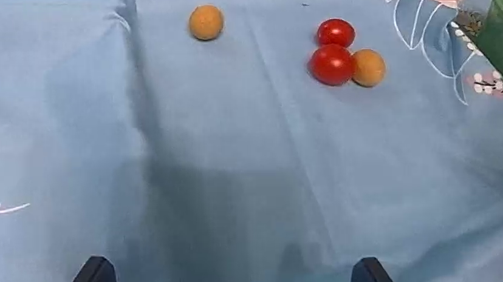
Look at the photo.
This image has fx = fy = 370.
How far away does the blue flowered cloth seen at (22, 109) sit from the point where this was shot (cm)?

19.8 centimetres

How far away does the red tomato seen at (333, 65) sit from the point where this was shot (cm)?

23.6 centimetres

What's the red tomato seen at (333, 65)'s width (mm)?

30 millimetres

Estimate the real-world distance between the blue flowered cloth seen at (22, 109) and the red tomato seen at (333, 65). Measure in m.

0.200 metres

